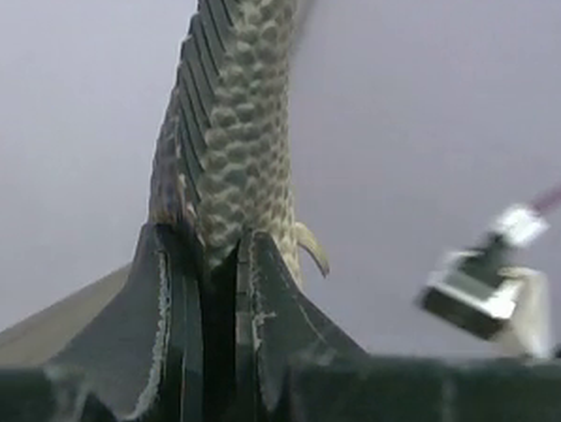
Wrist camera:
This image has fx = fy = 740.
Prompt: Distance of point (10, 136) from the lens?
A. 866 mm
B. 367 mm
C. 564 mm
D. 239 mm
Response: C

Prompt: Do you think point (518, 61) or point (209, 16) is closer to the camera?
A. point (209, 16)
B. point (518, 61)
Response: A

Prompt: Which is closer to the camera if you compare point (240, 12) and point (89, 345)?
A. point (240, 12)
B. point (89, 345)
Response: B

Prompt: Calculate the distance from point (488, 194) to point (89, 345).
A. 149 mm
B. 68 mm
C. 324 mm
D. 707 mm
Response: D

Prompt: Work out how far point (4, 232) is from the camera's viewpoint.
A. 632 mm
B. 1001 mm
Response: A

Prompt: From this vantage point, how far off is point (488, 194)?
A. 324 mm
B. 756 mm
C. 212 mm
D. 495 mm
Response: B

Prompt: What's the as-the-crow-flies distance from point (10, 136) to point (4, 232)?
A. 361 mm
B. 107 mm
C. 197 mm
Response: B

